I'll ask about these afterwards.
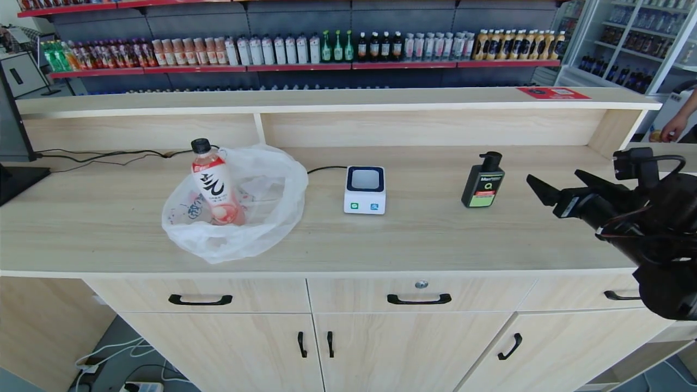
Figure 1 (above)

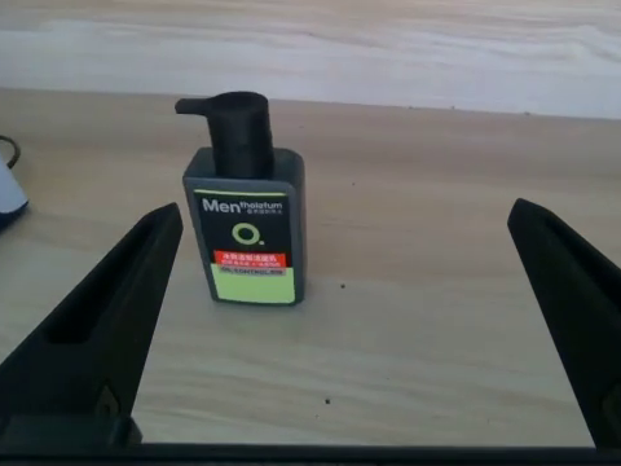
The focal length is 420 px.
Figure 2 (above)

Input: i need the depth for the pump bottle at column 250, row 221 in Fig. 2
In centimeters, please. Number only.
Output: 22.8
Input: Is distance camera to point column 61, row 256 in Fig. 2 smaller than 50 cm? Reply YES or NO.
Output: YES
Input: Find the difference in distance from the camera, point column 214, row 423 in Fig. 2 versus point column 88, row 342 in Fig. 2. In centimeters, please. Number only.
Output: 15.2
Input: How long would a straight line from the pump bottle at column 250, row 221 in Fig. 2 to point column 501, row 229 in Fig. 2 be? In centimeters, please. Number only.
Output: 22.4
